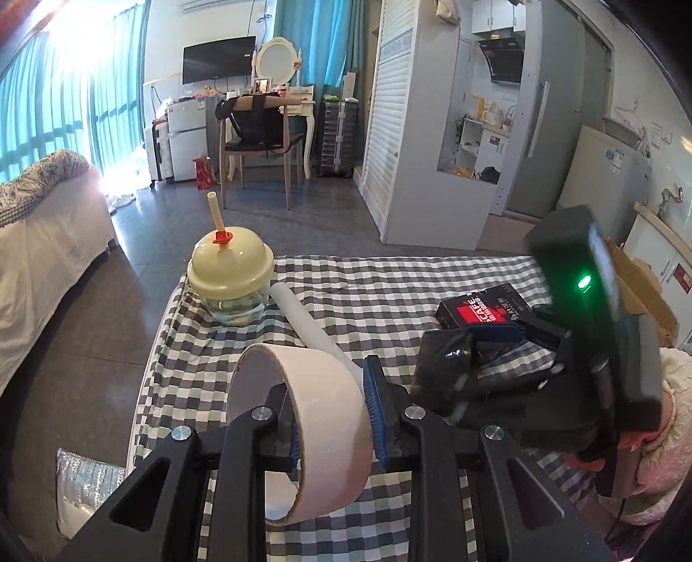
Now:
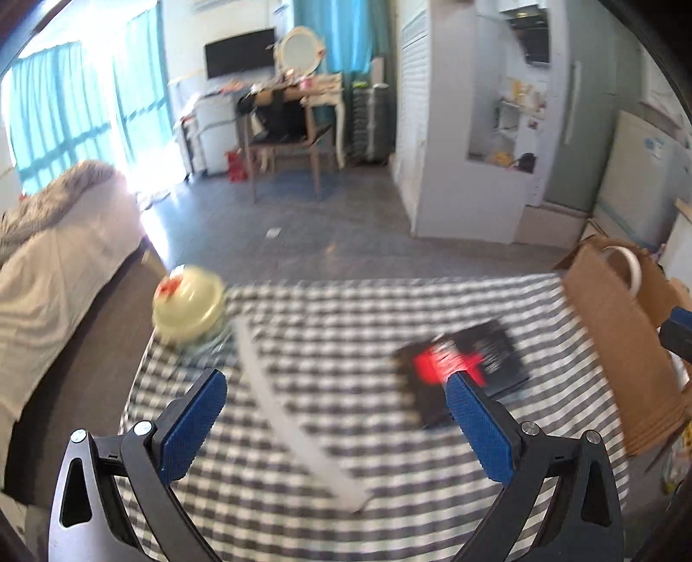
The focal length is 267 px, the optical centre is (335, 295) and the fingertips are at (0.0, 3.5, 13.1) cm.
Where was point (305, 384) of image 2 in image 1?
[366, 340]
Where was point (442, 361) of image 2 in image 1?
[478, 311]
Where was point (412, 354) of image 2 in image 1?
[455, 305]
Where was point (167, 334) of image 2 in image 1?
[203, 299]
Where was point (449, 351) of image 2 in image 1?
[480, 304]
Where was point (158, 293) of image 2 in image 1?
[206, 247]
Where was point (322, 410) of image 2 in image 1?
[390, 361]
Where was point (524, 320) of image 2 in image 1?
[523, 288]
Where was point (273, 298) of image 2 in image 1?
[310, 268]
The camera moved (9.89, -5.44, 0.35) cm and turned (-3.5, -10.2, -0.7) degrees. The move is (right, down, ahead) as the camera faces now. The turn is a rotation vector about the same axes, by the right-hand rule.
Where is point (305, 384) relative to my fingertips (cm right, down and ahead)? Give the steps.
Same point in image 1: (366, 340)
Lens distortion: small
Corrected for the turn = (366, 340) rotated by (3.5, 10.2, 0.7) degrees = (415, 325)
Disparity in x = 415 - 305 = 110 px
Pixels from centre = 415 - 335 = 80 px
Depth = (focal length · move right - pixels from centre · move ahead) / disparity = (267 · 9.89 - 80 · 0.35) / 110 = (2640.63 - 28) / 110 = 2612.63 / 110 = 23.8 cm
Right of the camera ≈ -2.9 cm
Down from the camera ≈ 8.2 cm
Offset = (right, down, depth) - fingertips = (-2.9, 8.2, 23.8) - (0.0, 3.5, 13.1) = (-2.9, 4.7, 10.7) cm
Between the fingers? no
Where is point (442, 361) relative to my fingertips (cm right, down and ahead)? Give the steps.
Same point in image 1: (478, 311)
Lens distortion: too large to triangulate
Estimated depth ≈ 21.9 cm
Right of the camera ≈ 9.5 cm
Down from the camera ≈ 5.9 cm
Offset = (right, down, depth) - fingertips = (9.5, 5.9, 21.9) - (0.0, 3.5, 13.1) = (9.5, 2.4, 8.8) cm
Between the fingers? no
